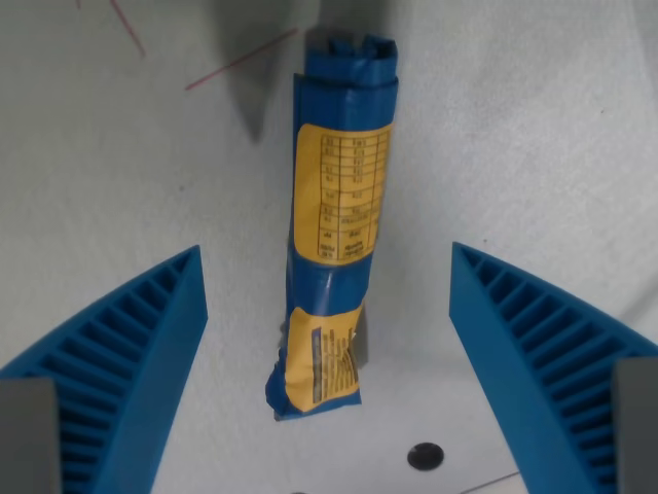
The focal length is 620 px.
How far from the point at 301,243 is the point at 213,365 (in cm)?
9.1

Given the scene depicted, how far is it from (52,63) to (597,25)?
0.19 m

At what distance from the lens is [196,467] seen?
306mm

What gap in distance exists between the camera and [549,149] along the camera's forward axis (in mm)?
241

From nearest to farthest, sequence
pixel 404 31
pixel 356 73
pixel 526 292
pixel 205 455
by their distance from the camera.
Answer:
pixel 526 292 → pixel 356 73 → pixel 404 31 → pixel 205 455

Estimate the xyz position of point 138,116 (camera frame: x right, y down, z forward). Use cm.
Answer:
(-7.1, -5.0, 23.0)

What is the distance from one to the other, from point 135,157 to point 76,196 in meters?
0.03

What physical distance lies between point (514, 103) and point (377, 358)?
4.89 inches

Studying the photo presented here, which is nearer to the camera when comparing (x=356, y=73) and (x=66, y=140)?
(x=356, y=73)

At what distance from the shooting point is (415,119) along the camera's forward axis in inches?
9.21

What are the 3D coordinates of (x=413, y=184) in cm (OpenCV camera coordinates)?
(3.2, -2.7, 24.6)

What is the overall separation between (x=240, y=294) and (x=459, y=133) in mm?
111

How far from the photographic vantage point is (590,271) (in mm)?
266

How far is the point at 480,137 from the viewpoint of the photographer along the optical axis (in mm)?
238

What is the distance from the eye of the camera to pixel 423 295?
0.881ft

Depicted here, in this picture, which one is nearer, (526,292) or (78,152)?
(526,292)

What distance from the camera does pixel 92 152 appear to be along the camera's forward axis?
0.23 m

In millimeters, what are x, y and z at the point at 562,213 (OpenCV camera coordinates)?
(94, -16, 254)

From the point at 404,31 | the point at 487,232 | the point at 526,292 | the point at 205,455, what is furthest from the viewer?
the point at 205,455

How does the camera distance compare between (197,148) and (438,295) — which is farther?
(438,295)

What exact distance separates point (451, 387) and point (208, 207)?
0.459 ft

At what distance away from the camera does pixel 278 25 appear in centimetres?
21.8

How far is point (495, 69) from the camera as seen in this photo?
22.7cm
